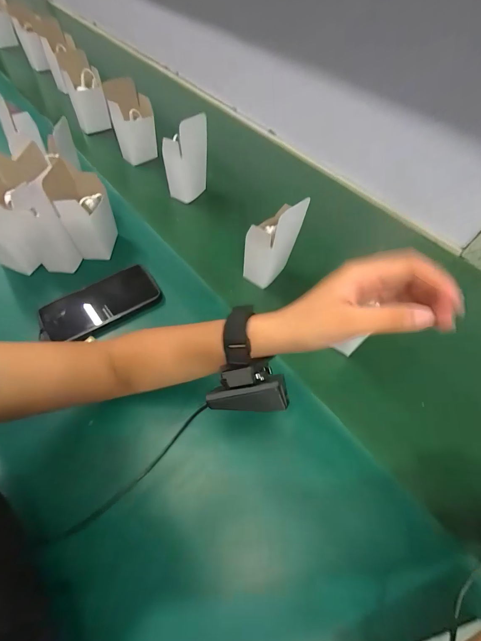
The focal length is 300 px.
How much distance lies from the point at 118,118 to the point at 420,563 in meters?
0.839

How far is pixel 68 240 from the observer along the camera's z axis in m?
0.447

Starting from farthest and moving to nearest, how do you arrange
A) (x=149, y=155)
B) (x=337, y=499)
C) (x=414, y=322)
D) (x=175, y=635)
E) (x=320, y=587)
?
1. (x=149, y=155)
2. (x=337, y=499)
3. (x=320, y=587)
4. (x=175, y=635)
5. (x=414, y=322)

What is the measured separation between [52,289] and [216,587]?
0.438 metres

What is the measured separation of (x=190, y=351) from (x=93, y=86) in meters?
0.762

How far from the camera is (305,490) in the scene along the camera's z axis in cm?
33.8

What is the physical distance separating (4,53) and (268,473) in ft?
5.399

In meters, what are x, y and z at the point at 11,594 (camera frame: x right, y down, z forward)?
(-0.156, 0.186, 0.200)

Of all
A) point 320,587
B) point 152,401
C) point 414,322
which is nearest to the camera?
point 414,322

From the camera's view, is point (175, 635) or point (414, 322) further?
point (175, 635)

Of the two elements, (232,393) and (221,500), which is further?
(221,500)

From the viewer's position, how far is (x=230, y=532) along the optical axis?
0.321 m

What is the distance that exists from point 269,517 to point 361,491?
103 mm

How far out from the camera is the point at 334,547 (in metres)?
0.304

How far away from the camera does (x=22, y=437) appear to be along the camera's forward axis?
327 millimetres

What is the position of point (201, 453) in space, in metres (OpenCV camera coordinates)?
(-0.049, 0.160, 0.361)

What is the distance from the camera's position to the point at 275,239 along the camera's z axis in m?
0.411

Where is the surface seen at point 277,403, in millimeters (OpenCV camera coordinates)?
(31, 69, 254)

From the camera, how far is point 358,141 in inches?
31.92

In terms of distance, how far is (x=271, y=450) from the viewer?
361 mm

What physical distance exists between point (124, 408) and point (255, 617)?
24.2 cm

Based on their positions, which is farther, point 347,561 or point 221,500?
point 221,500

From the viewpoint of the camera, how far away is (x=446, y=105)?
64.0 cm
